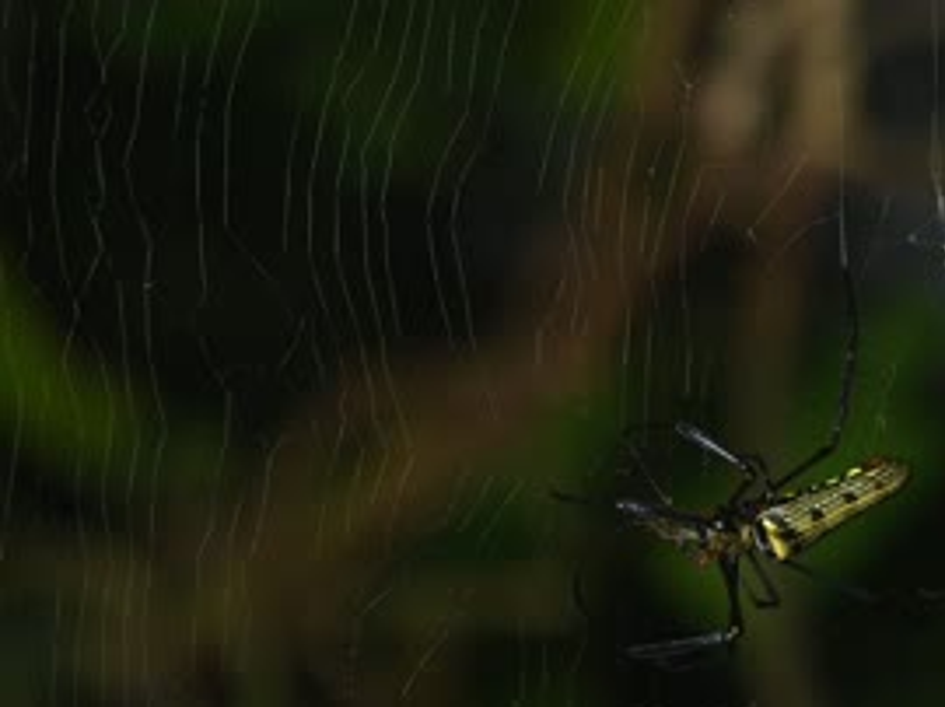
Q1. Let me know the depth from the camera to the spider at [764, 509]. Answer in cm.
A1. It's about 72.0 centimeters away.

